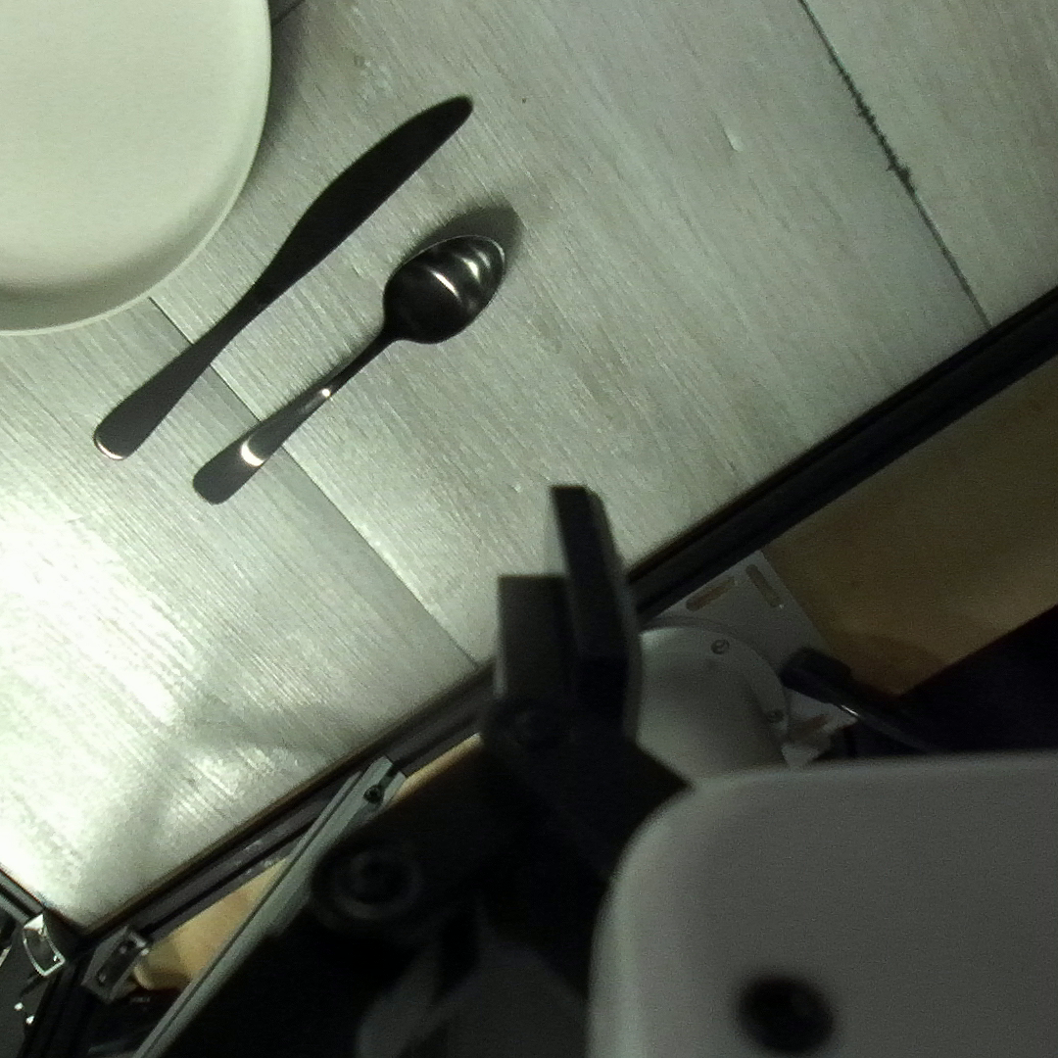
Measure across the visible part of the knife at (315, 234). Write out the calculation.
True size ≈ 23.8 cm
Opposite edges: (99, 449), (453, 98)
Size in pixels = √((453 - 99)² + (449 - 98)²) = 499 px
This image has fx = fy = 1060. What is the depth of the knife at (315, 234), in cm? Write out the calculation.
Distance from the camera = focal length × true size / size in pixels = 1060 × 23.8 / 499 = 50.6 cm
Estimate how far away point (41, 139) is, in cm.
46.6
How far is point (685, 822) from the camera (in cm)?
8.1
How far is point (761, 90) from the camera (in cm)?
46.5
